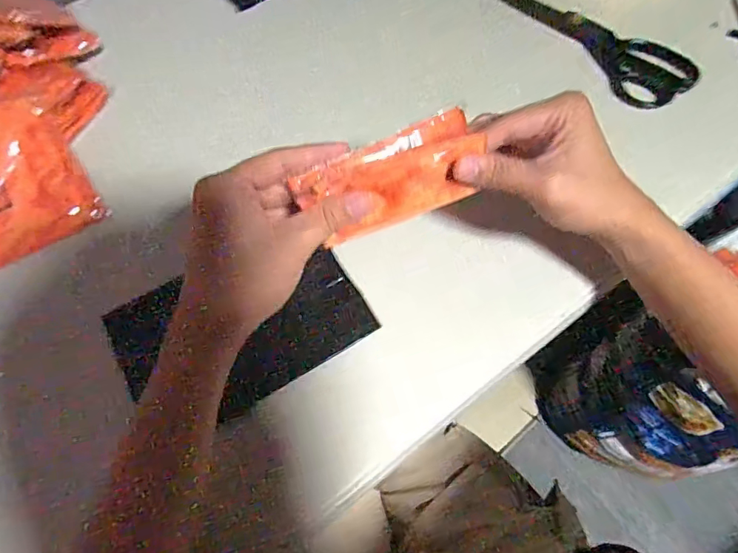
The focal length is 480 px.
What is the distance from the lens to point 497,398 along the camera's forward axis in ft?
3.540

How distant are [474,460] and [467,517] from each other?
5.7cm

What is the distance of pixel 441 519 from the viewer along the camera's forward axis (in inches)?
17.17

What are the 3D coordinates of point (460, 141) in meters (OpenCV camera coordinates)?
(0.058, -0.085, 0.301)

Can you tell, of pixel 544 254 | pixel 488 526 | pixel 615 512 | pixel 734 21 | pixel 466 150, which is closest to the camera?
pixel 466 150

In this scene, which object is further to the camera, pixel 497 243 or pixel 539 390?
pixel 539 390

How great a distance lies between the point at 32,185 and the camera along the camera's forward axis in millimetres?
407

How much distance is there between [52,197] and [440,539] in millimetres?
452

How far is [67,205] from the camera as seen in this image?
0.413 m

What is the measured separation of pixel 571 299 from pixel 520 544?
9.01 inches

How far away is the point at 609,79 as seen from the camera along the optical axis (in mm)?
487

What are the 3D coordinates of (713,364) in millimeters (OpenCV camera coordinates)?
(239, 61, 331)

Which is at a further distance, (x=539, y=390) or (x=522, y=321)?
(x=539, y=390)

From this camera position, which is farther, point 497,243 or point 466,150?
point 497,243

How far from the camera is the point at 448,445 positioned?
0.477 metres

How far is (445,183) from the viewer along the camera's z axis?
31.5 centimetres

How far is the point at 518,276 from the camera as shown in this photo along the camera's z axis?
403mm

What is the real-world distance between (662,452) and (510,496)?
1.522 feet

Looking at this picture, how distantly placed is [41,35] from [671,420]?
0.909 m

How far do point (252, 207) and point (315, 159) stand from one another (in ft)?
0.163

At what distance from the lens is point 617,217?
0.323 m

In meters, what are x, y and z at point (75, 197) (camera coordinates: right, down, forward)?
(-0.256, -0.069, 0.416)

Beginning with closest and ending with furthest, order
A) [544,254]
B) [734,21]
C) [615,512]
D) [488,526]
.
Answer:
[544,254], [488,526], [734,21], [615,512]
